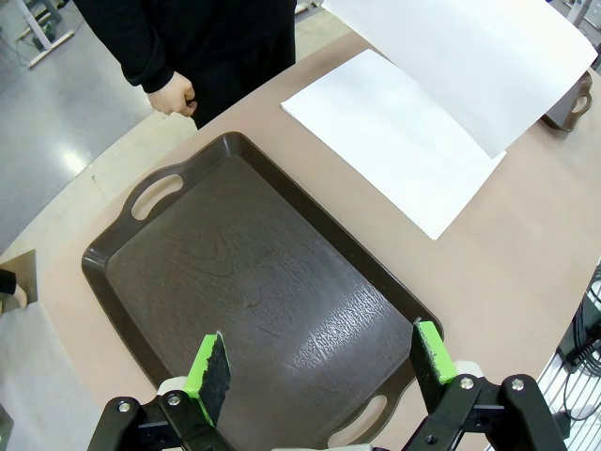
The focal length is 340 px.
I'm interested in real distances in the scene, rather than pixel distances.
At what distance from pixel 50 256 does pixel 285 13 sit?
1545mm

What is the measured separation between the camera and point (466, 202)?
435mm

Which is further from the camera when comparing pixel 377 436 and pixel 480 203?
pixel 480 203

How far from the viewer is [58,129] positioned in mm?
1676

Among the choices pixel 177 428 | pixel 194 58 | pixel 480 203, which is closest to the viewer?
pixel 177 428

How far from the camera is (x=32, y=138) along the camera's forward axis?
5.474 ft

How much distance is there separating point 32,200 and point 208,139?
1715 millimetres

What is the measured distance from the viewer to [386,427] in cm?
33.8

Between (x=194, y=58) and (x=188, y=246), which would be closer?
(x=188, y=246)

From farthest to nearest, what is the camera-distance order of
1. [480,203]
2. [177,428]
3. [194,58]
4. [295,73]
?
1. [194,58]
2. [295,73]
3. [480,203]
4. [177,428]

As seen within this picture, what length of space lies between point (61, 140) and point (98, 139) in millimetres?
310

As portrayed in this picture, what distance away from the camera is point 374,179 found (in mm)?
449

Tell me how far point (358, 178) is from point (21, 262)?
1798 millimetres

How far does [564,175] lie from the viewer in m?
0.449

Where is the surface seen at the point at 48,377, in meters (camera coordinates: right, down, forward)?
(-1.174, 0.687, 1.163)

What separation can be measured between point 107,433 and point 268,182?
1.284 ft

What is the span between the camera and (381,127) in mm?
481

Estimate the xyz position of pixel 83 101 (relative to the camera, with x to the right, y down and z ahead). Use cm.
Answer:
(-138.6, -82.8, 174.9)

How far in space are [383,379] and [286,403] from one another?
11.3cm

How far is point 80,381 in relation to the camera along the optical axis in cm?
116.3

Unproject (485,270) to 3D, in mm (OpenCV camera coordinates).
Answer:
(245, 53, 400)

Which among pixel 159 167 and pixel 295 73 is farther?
pixel 295 73

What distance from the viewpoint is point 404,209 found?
0.433 metres
